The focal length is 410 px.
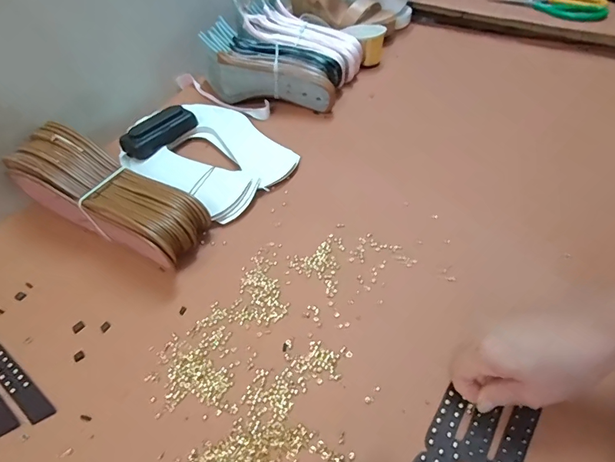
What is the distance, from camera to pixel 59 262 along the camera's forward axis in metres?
0.458

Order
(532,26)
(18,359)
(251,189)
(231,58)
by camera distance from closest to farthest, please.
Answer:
(18,359), (251,189), (231,58), (532,26)

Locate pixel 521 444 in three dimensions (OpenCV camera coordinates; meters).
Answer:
(0.167, 0.166, 0.311)

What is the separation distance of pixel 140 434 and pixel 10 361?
151 mm

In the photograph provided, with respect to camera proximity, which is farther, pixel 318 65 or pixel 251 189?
pixel 318 65

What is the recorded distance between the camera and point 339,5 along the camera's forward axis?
2.566ft

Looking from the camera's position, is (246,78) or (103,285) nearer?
(103,285)

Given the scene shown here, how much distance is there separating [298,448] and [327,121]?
0.452 m

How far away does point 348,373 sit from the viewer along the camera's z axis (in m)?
0.359

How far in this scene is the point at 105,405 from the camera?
0.351 meters

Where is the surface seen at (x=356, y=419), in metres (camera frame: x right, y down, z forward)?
(0.041, 0.157, 0.333)

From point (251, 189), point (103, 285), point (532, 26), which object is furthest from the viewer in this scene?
point (532, 26)

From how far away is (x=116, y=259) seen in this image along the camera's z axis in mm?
455

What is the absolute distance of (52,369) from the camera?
0.373 metres

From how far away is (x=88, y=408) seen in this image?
0.349m

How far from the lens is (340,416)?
0.336m

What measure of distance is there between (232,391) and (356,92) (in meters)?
0.492

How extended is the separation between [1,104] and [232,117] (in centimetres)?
27.5

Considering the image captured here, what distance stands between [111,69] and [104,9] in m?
0.080

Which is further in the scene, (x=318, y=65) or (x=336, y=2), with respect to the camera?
(x=336, y=2)

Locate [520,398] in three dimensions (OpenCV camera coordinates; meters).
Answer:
(0.156, 0.123, 0.293)

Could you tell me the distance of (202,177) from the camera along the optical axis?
503 millimetres

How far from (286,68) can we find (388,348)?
0.415 m
